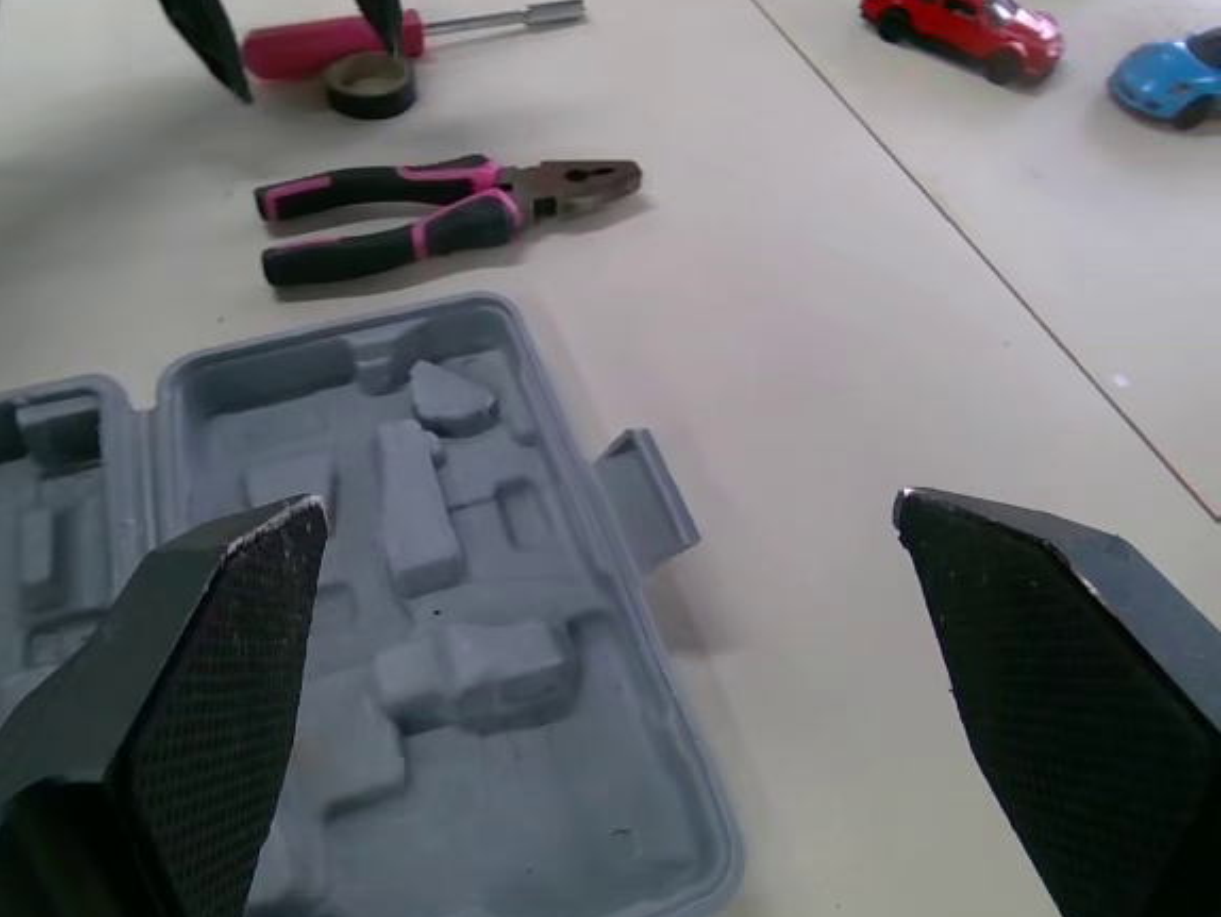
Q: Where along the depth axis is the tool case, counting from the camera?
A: Roughly 20.6 centimeters.
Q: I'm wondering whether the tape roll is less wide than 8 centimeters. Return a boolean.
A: True
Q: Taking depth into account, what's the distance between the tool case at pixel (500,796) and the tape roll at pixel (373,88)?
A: Roughly 30.6 centimeters.
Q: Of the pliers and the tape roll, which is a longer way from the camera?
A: The tape roll.
